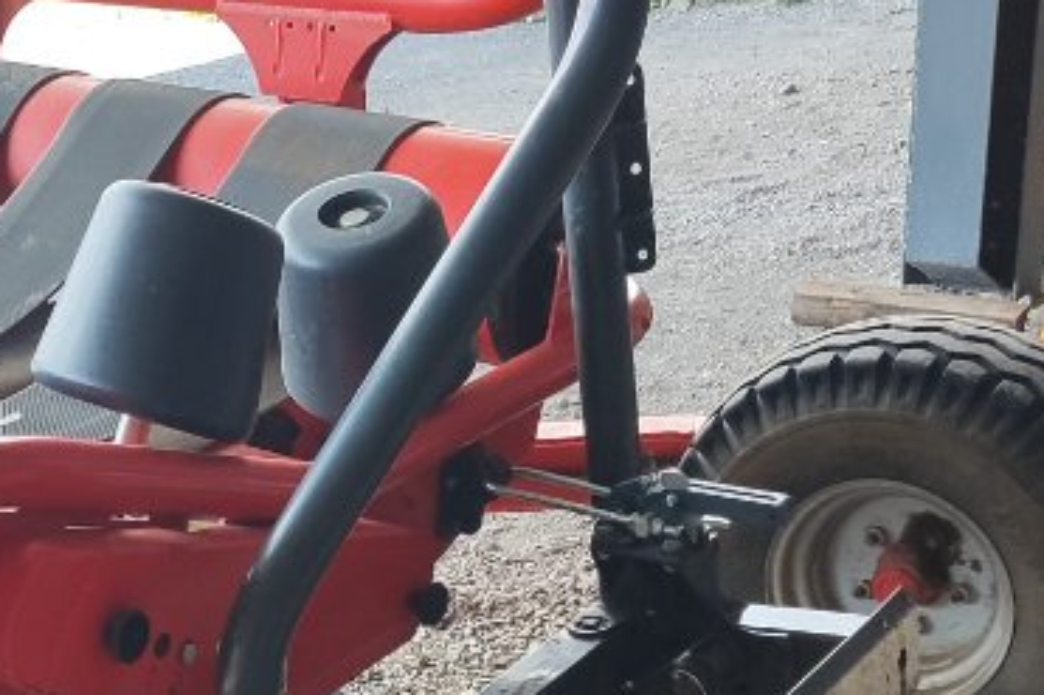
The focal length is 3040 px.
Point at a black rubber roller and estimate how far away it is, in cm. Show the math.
Position in the image: (167, 313)
Endpoints: (153, 423), (184, 195)
Size in the image = √((184 - 153)² + (423 - 195)²) = 230 px
True size ≈ 25.6 cm
Distance from the camera = focal length × true size / size in the image = 3040 × 25.6 / 230 = 338.4 cm
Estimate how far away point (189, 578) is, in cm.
360.2
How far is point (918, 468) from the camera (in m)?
4.735
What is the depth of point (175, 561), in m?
3.580
